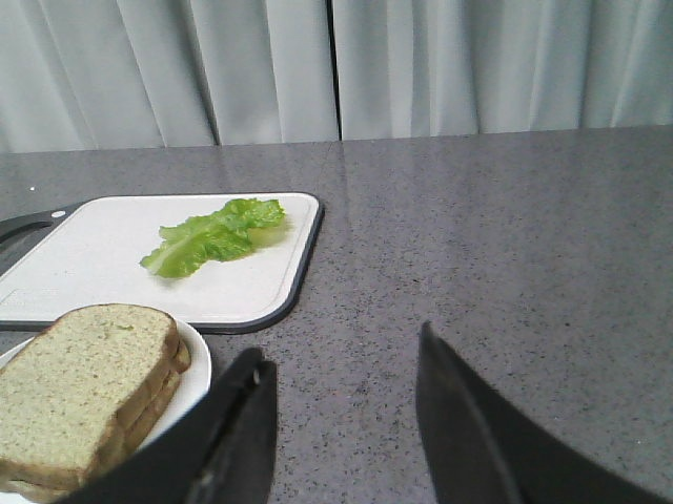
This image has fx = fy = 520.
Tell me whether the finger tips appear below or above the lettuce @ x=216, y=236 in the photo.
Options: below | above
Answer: below
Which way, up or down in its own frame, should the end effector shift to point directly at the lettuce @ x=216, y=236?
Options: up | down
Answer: down
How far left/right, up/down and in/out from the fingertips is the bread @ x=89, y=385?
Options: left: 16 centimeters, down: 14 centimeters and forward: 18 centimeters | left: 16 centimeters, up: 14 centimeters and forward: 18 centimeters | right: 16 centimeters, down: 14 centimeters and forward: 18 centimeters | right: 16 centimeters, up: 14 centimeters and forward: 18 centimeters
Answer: left: 16 centimeters, down: 14 centimeters and forward: 18 centimeters
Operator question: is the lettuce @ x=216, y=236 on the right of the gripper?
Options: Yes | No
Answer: No
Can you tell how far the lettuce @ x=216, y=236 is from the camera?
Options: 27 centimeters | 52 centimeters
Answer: 52 centimeters
